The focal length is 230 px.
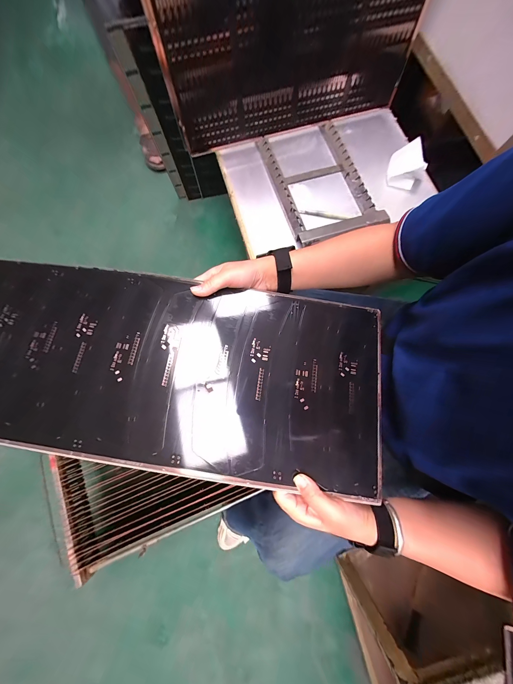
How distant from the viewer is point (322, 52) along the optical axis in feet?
1.822

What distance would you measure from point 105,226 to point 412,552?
166.9cm

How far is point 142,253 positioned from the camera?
3.732ft

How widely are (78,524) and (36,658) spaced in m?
0.537

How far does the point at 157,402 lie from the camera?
0.976 ft

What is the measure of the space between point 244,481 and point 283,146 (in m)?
0.713

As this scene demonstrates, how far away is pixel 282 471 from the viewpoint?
0.281 m

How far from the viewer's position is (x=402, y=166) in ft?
1.728

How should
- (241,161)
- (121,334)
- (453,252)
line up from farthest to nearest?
1. (241,161)
2. (121,334)
3. (453,252)

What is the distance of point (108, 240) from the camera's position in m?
1.219

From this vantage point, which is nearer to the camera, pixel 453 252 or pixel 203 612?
pixel 453 252

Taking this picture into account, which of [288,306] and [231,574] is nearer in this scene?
[288,306]

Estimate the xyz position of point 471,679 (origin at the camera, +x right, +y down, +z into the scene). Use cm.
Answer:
(31.8, 49.9, 34.5)

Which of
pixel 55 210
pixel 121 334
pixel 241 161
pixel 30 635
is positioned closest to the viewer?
pixel 121 334

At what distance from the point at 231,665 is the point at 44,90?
2.464 metres

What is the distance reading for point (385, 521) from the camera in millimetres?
291

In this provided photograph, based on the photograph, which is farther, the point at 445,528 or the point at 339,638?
the point at 339,638

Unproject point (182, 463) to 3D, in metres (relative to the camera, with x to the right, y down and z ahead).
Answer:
(-0.088, 0.145, 0.277)

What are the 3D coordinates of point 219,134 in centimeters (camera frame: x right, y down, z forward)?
(-8.2, -46.6, 52.3)

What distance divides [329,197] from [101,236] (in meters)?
1.253

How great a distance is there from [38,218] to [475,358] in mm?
1842

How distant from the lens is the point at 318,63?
2.001 ft

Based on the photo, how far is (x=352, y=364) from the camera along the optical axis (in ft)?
1.059
